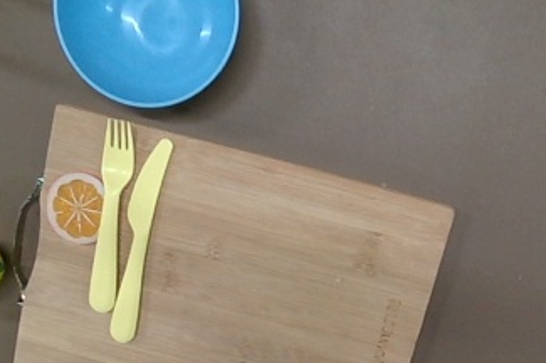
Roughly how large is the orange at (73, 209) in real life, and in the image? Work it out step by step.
Physical size ≈ 5.6 cm
Opposite edges: (70, 240), (78, 172)
Apparent size = √((78 - 70)² + (240 - 172)²) = 68 px
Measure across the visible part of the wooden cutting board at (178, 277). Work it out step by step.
Physical size ≈ 32.3 cm
Opposite edges: (39, 240), (416, 340)
Apparent size = √((416 - 39)² + (340 - 240)²) = 390 px
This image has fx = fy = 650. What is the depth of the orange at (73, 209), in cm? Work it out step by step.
Distance from the camera = focal length · physical size / apparent size = 650 · 5.6 / 68 = 53.5 cm
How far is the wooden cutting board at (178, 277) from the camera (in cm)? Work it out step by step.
Distance from the camera = focal length · physical size / apparent size = 650 · 32.3 / 390 = 53.8 cm
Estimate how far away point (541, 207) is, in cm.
52.5
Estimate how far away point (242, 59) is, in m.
0.52
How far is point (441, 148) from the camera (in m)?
0.52
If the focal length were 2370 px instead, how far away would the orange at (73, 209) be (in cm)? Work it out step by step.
Distance from the camera = focal length · physical size / apparent size = 2370 · 5.6 / 68 = 195.2 cm
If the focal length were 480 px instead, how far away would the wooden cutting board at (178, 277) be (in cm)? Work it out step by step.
Distance from the camera = focal length · physical size / apparent size = 480 · 32.3 / 390 = 39.8 cm
